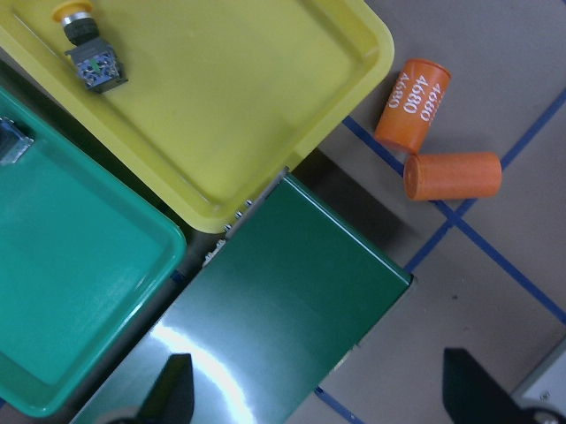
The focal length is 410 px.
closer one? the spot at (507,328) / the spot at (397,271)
the spot at (397,271)
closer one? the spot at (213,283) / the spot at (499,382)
the spot at (213,283)
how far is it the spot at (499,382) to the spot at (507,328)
about 6.3 centimetres
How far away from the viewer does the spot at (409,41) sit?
about 41.1 centimetres
